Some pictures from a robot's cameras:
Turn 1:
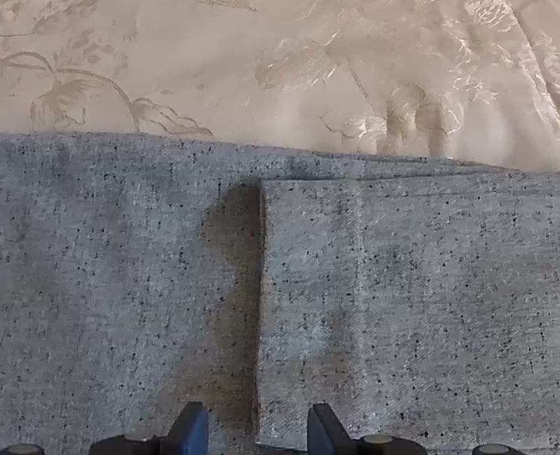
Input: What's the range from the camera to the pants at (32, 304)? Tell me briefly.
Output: Roughly 24.4 cm.
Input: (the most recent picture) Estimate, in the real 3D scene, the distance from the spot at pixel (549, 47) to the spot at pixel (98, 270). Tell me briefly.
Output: Best guess: 36.5 cm.
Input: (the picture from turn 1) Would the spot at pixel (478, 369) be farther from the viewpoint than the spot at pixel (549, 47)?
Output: Nope
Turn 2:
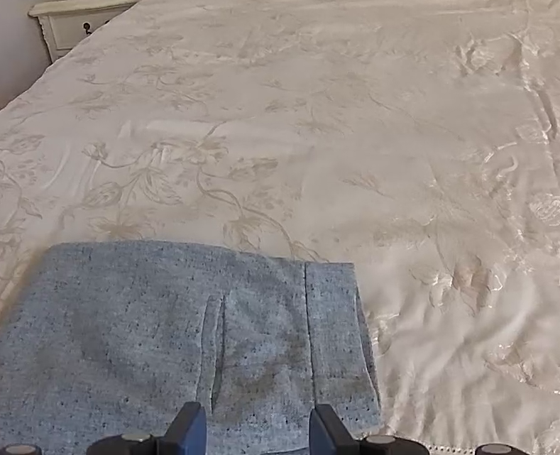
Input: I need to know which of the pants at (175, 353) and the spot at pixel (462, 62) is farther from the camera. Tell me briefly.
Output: Probably the spot at pixel (462, 62).
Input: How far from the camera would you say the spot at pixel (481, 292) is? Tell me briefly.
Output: About 44.1 cm from the camera.
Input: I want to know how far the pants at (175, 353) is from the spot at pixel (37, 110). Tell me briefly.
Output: roughly 58.2 cm
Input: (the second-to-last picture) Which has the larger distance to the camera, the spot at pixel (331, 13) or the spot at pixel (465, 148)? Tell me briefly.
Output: The spot at pixel (331, 13), I'd say.
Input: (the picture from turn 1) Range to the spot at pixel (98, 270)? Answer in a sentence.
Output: The camera is 25.6 cm from the spot at pixel (98, 270).
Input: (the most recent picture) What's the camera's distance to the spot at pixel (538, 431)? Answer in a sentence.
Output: The camera is 33.9 cm from the spot at pixel (538, 431).
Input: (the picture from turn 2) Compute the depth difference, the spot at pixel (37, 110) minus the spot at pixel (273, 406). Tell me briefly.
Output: About 45.3 cm.
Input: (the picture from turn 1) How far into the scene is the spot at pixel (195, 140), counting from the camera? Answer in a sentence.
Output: It's 28.8 cm away.
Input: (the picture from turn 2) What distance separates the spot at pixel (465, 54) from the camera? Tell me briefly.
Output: Looks like 87.6 cm.
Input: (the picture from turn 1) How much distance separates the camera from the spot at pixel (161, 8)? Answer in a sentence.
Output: I'd estimate 36.8 cm.
